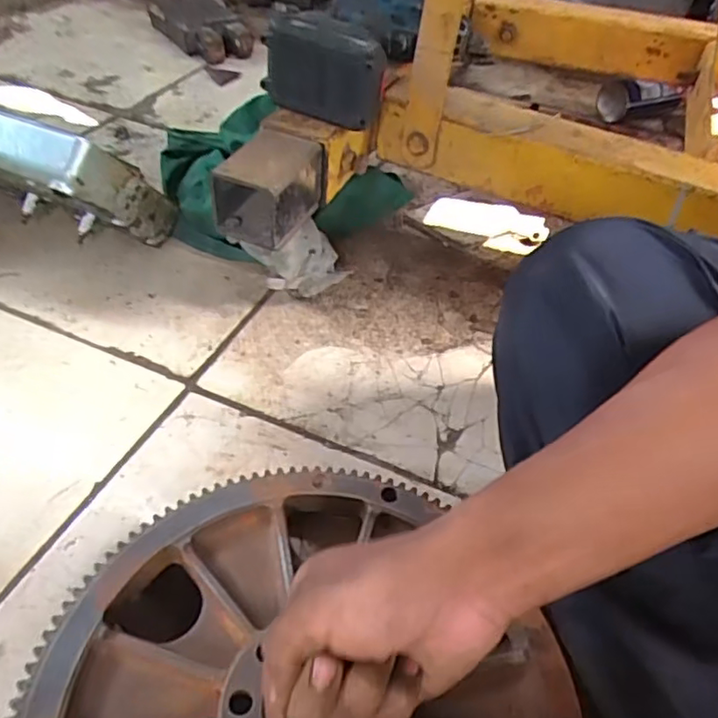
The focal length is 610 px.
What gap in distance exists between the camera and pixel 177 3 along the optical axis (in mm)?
1051

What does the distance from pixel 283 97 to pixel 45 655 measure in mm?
486

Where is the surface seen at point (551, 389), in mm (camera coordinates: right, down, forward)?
(121, 19, 384)

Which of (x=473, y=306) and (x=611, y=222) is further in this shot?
(x=473, y=306)

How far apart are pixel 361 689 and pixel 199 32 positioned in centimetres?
103.1

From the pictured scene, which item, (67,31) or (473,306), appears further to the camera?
(67,31)

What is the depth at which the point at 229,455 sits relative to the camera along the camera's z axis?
1.670 ft

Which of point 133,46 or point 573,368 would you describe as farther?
point 133,46

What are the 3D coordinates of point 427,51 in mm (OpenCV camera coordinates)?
(65, -292, 579)

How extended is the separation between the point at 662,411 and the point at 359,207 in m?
0.477

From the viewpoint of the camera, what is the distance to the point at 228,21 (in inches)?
40.04

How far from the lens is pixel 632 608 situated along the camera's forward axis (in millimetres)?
328

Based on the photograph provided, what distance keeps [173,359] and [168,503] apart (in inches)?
6.14

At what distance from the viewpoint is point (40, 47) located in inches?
39.54

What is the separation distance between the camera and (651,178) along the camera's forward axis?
0.563 m

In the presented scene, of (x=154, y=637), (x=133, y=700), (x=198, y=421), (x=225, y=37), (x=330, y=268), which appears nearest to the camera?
(x=133, y=700)

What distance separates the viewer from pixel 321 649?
11.16 inches

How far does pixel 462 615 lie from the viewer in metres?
0.280

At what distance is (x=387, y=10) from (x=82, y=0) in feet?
2.672

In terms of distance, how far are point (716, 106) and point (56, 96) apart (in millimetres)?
880

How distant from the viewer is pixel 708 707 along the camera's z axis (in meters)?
0.291

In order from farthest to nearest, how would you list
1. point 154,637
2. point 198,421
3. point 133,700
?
point 198,421
point 154,637
point 133,700

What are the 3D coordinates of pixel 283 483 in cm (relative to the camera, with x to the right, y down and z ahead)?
(-5.4, 9.0, 43.9)
